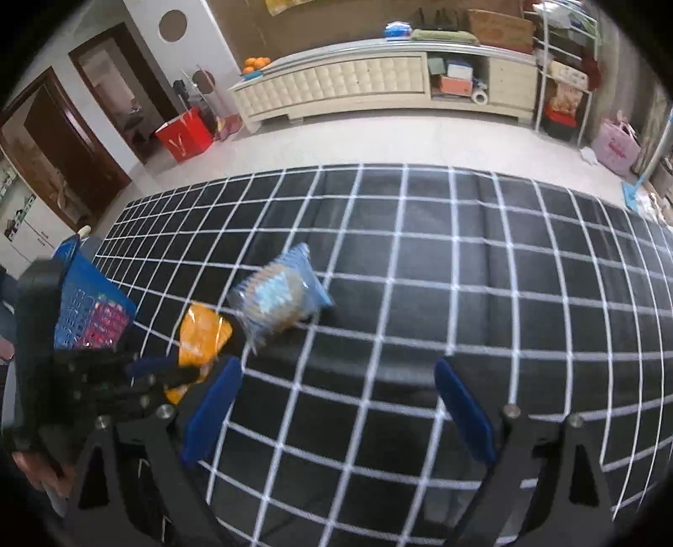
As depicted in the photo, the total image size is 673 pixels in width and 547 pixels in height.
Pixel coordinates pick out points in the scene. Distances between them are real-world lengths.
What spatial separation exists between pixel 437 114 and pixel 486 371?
1416 mm

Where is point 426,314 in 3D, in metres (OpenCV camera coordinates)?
(0.066, 0.021, 0.181)

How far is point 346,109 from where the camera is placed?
1199mm

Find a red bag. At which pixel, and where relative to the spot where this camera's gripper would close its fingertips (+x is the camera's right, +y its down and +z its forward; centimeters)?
(185,135), offset (-113.0, -115.2, 128.9)

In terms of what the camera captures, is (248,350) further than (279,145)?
No

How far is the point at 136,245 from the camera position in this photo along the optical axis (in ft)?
1.169

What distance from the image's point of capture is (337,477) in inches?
5.47

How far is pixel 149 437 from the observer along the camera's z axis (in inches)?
2.02

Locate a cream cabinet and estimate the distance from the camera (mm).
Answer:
(378, 80), 1007 mm

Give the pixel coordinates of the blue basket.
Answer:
[88,307]

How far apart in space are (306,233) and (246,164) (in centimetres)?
126.5

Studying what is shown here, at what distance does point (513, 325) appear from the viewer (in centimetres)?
15.7

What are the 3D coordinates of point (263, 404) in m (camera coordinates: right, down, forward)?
(-0.057, 0.091, 0.177)

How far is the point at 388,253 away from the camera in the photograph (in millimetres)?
215

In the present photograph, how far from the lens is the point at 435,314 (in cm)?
17.9

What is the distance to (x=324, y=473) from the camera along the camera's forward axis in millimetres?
142

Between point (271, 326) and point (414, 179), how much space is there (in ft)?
0.676

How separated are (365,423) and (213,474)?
0.452 feet

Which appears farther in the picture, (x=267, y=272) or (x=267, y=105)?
(x=267, y=105)

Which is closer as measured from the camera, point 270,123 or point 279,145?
point 279,145

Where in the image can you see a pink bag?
(616, 147)
